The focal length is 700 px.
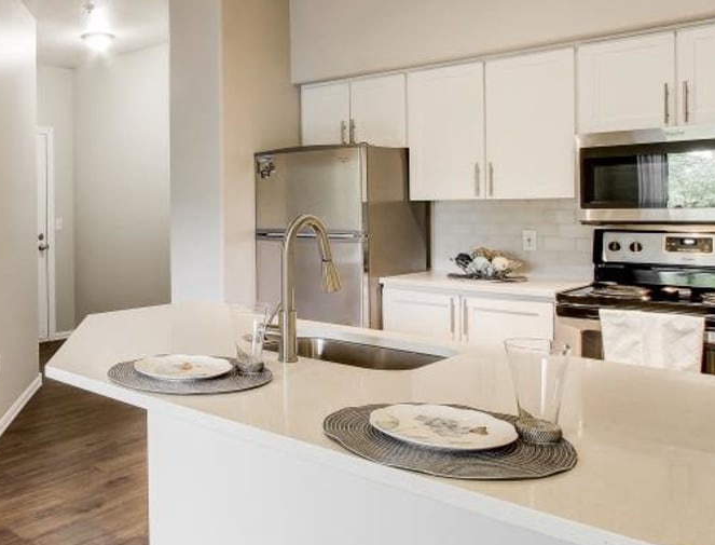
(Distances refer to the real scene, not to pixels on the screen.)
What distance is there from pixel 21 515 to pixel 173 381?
194cm

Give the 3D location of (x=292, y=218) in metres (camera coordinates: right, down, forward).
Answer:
(-0.37, -0.31, 3.92)

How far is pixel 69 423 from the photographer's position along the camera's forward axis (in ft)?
13.6

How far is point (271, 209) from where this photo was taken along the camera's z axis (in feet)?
13.3

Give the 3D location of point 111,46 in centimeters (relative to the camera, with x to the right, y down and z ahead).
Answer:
(-208, -191, 563)

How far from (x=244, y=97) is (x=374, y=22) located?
0.87m

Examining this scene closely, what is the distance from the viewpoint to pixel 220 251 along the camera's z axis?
13.0 feet

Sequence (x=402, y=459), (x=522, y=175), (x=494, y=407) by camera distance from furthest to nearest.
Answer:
(x=522, y=175) → (x=494, y=407) → (x=402, y=459)

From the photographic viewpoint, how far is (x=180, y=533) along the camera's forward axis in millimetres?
1788

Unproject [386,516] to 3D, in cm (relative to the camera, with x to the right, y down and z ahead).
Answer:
(5, 48, 140)

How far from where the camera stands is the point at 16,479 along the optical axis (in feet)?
10.7

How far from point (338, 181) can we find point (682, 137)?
63.9 inches

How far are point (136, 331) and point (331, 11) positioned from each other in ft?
9.13

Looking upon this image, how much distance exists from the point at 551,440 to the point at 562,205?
291 cm

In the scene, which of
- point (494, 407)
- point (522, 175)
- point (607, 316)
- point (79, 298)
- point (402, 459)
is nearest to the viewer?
point (402, 459)

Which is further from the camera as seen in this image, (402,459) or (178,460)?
(178,460)

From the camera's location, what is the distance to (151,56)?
19.0 ft

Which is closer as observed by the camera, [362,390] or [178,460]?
[362,390]

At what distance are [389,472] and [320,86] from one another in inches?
144

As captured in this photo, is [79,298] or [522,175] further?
[79,298]

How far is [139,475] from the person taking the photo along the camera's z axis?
336cm

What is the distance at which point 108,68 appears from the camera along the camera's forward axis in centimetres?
611

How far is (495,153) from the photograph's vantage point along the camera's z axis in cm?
375
